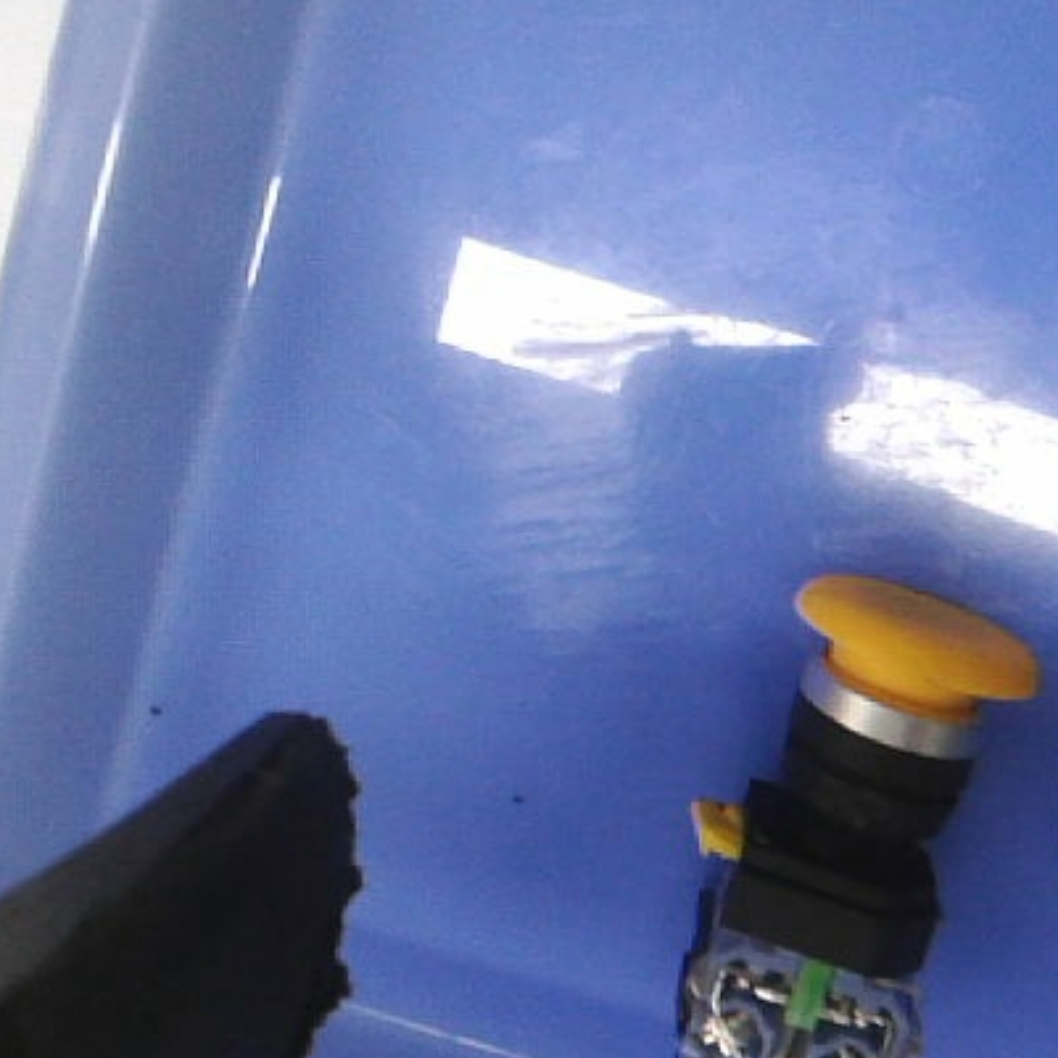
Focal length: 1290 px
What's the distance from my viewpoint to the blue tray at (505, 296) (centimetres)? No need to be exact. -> 22 cm.
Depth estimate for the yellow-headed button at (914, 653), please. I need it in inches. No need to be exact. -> 7 in.
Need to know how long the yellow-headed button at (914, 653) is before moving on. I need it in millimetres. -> 36 mm.
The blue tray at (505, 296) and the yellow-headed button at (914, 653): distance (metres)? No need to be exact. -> 0.09 m.
